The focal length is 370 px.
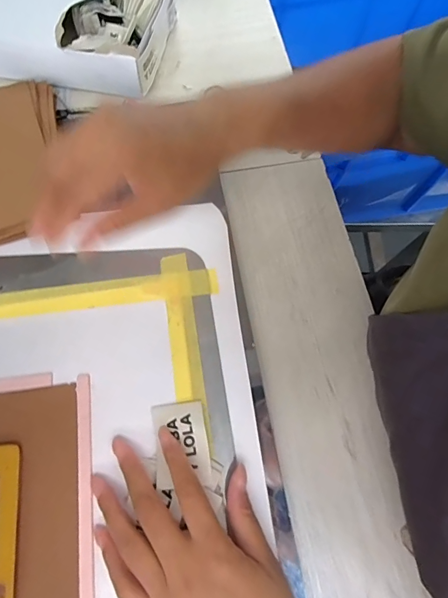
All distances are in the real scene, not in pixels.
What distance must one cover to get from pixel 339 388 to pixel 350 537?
10.6 cm

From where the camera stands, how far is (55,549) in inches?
10.81

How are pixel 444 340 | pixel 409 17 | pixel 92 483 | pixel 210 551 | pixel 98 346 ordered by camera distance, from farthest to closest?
pixel 409 17 → pixel 98 346 → pixel 92 483 → pixel 210 551 → pixel 444 340

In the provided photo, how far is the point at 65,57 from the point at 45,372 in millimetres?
334

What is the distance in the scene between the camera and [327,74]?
0.871 feet

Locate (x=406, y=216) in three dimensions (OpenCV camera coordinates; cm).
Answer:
(30.6, -14.4, 66.0)

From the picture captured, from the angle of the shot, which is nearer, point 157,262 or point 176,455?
point 176,455

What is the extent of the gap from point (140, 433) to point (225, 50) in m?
0.460

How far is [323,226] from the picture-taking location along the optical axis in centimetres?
37.8

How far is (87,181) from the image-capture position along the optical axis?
8.19 inches

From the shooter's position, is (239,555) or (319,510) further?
(319,510)

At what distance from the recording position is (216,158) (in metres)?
0.242

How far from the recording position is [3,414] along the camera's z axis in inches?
11.48

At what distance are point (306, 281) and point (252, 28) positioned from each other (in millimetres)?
348

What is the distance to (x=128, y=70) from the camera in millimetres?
375

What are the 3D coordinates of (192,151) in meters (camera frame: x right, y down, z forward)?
(-0.020, -0.094, 0.228)

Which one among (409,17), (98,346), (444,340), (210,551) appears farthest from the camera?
(409,17)

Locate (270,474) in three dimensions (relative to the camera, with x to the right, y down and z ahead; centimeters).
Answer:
(3.2, 13.0, 29.8)

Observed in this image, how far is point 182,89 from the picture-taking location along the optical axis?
423mm

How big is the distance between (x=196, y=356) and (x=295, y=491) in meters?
0.126

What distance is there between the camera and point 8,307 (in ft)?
1.046

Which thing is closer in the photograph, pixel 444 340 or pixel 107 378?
pixel 444 340

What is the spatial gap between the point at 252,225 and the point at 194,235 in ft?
0.211
